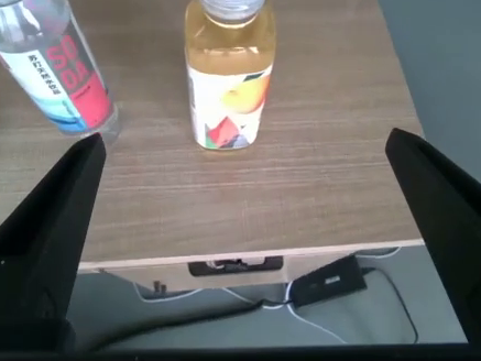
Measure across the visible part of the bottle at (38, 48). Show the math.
True size ≈ 5.4 cm
Opposite edges: (4, 64), (79, 30)
Size in the image = √((79 - 4)² + (64 - 30)²) = 82 px
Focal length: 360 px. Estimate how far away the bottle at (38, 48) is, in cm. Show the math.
Depth = focal length × true size / size in the image = 360 × 5.4 / 82 = 23.7 cm
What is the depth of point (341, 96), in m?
0.39
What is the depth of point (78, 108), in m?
0.29
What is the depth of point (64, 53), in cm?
24.1
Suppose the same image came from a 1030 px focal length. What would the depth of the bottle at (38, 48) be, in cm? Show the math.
Depth = focal length × true size / size in the image = 1030 × 5.4 / 82 = 67.8 cm
